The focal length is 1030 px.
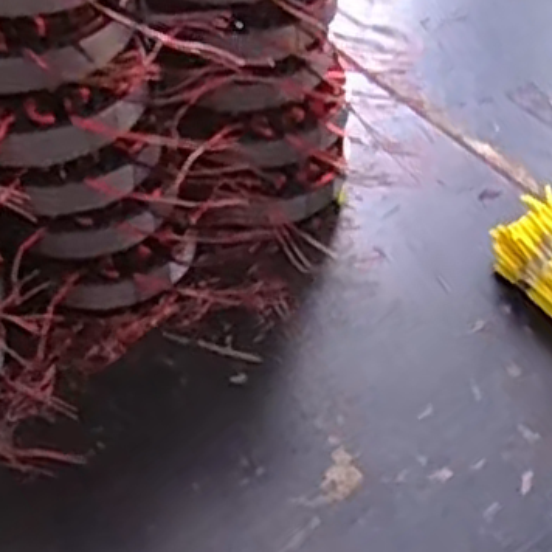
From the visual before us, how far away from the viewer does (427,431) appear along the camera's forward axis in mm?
442

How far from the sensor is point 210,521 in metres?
0.405

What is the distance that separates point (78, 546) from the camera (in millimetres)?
391

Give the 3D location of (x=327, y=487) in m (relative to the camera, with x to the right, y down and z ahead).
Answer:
(0.021, 0.086, 0.419)

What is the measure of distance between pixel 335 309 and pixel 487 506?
4.75 inches

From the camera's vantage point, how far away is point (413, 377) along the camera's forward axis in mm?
464

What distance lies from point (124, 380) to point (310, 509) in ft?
0.335

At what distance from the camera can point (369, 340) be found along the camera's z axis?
18.80 inches

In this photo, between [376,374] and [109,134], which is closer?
[109,134]

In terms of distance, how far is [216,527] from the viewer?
40.4 centimetres

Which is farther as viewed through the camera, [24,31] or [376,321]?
[376,321]

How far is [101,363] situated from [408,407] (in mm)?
138

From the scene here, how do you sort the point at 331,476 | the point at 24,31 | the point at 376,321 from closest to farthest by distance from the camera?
1. the point at 24,31
2. the point at 331,476
3. the point at 376,321

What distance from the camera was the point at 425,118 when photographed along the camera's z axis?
58.5 cm

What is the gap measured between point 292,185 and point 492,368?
0.424 feet

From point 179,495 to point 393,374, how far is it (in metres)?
0.114

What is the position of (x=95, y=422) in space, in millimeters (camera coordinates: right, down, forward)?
(-77, 62, 435)

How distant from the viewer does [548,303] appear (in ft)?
1.575

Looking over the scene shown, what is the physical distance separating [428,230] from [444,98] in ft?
0.376

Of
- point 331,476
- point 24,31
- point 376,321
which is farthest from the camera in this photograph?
point 376,321

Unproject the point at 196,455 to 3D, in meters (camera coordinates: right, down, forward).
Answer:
(-0.033, 0.075, 0.428)

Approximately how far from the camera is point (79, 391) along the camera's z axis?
44.7 centimetres
